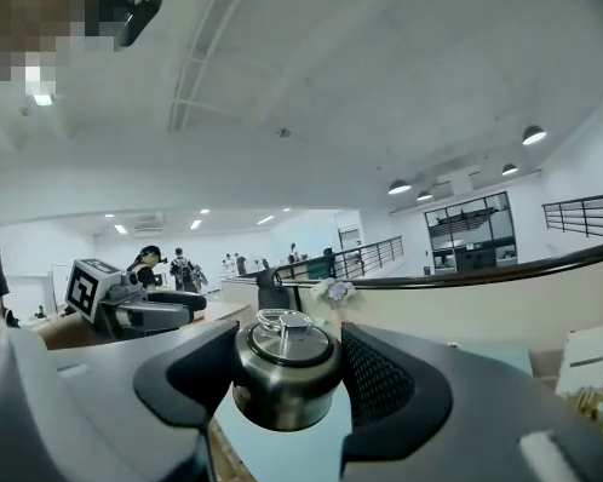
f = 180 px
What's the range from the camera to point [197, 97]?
Around 190.3 centimetres
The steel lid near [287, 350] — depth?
Around 8.4 centimetres
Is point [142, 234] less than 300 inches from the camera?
Yes
